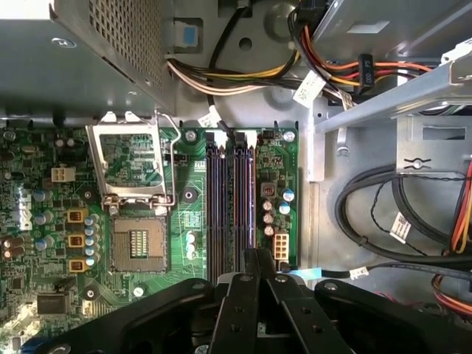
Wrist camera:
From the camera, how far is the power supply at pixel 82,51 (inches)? About 3.6in.
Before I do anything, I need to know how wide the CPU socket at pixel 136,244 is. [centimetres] About 4.0cm.
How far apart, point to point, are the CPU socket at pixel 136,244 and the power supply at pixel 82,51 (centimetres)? About 15.5cm.
